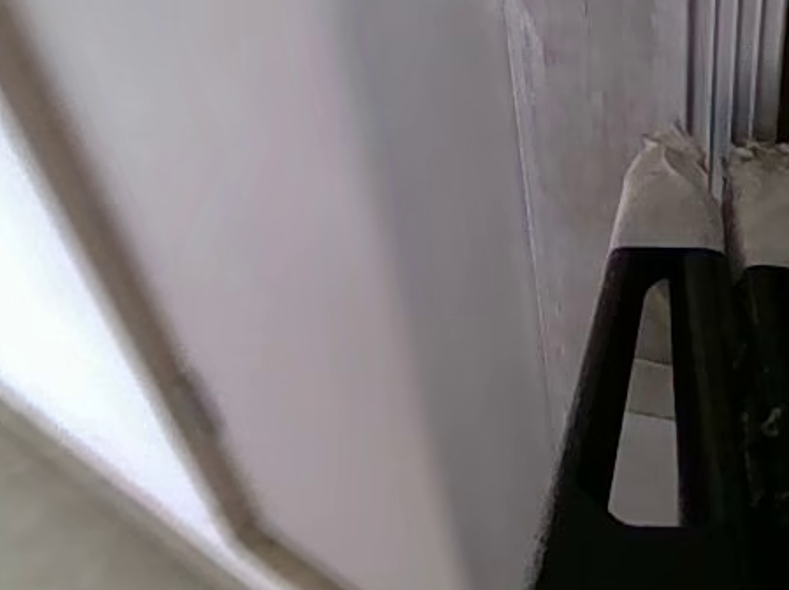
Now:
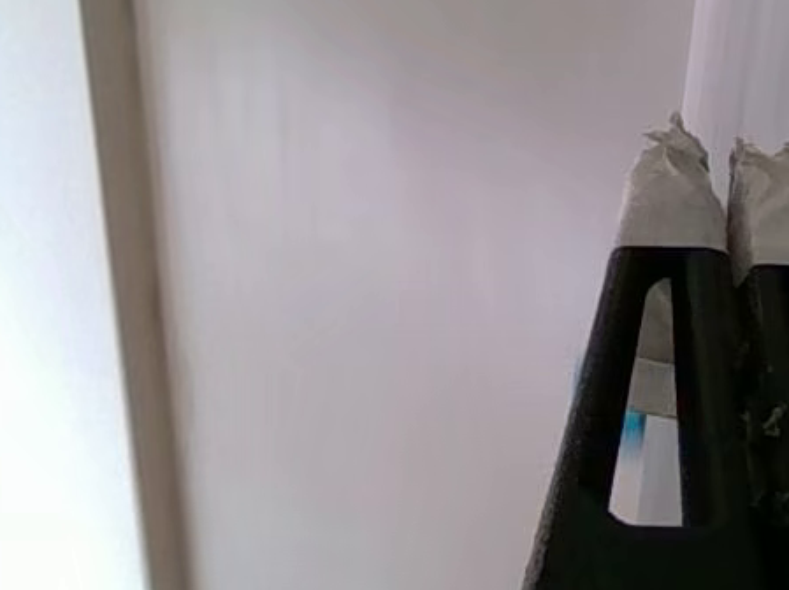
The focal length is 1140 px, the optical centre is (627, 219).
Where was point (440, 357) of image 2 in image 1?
out of view
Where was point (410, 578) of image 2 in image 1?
[262, 93]
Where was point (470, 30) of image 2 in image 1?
out of view
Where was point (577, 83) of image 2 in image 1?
out of view
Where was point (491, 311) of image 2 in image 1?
out of view
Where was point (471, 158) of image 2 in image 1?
out of view
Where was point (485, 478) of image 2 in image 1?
out of view
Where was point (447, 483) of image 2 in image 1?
out of view
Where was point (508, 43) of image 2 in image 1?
out of view
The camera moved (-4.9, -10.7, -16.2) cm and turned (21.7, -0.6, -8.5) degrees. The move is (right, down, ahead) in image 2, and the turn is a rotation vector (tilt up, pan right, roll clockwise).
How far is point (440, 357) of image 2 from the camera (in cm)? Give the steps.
Same point in image 1: out of view, so can't triangulate
Estimated depth: about 66.8 cm
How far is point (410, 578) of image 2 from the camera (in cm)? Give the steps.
Same point in image 1: (262, 93)
Lens distortion: small
Without the rotation = (262, 93) rotated by (-21.7, 0.6, 8.5) degrees = (258, 477)
Parallax in x = 258 - 410 = -152 px
Pixels from centre = 258 - 627 = -369 px
Depth = (focal length * move right - pixels from centre * move ahead) / parallax = (1140 * (-4.9) - (-369) * (-16.2)) / (-152) = (-5586 - 5977.8) / (-152) = -11563.8 / (-152) = 76.1 cm
